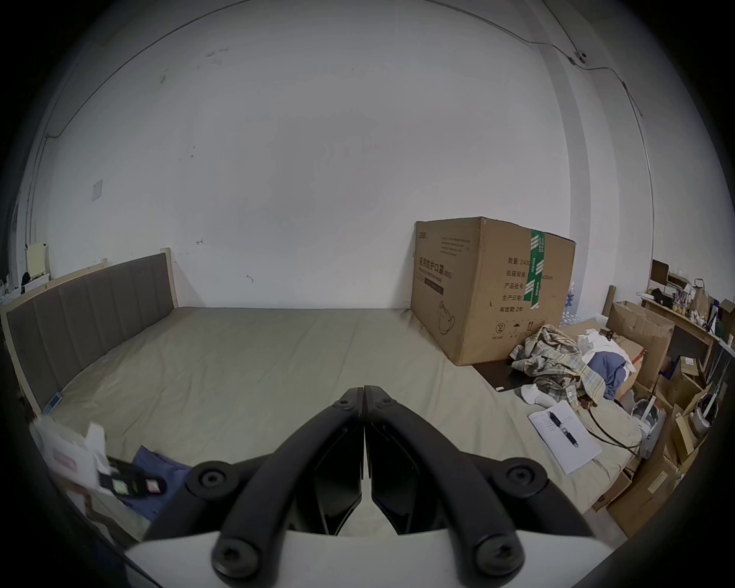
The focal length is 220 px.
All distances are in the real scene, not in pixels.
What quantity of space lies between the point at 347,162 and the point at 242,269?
82.0cm

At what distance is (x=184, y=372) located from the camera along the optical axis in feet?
1.70

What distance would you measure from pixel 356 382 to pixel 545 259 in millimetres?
780

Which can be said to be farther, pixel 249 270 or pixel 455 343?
pixel 249 270

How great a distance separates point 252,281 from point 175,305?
2.013ft

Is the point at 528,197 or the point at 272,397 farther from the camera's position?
the point at 528,197

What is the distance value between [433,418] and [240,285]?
1.16 metres

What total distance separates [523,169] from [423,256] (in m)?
1.06

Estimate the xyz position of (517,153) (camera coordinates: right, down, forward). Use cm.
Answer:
(103.3, -97.6, 105.7)

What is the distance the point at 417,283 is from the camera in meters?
1.13

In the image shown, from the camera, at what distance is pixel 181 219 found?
947mm

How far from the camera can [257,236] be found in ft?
3.46

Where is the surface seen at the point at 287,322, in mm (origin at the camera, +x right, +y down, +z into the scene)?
(-377, 133, 975)

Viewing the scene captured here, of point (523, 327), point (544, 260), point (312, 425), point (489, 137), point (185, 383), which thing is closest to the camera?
point (312, 425)

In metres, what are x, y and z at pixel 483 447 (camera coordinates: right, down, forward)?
(0.257, 0.340, 0.362)

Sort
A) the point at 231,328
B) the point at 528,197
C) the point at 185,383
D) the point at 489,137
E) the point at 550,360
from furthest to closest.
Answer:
the point at 528,197, the point at 489,137, the point at 231,328, the point at 550,360, the point at 185,383

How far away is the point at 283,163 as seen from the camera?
96.5 cm

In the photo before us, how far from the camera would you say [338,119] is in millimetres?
926

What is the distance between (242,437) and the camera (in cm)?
36.3

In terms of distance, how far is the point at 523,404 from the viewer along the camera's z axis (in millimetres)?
470

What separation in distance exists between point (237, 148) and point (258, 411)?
1.28 metres

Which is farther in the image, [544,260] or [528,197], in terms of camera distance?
[528,197]

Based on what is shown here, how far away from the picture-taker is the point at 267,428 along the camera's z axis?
0.40m
